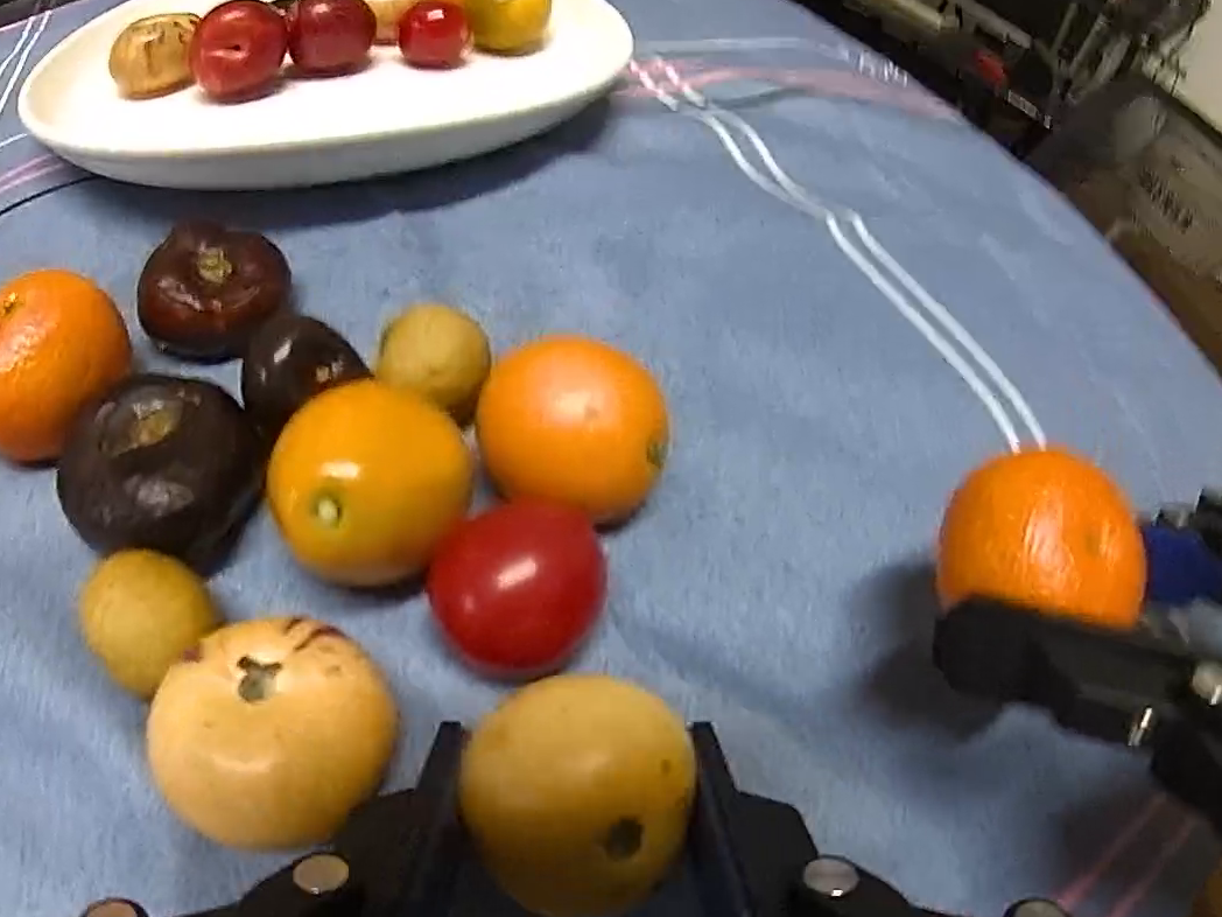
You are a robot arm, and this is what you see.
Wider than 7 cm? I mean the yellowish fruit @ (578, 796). no
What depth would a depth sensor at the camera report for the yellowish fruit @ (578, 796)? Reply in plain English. Close to 9.4 cm.
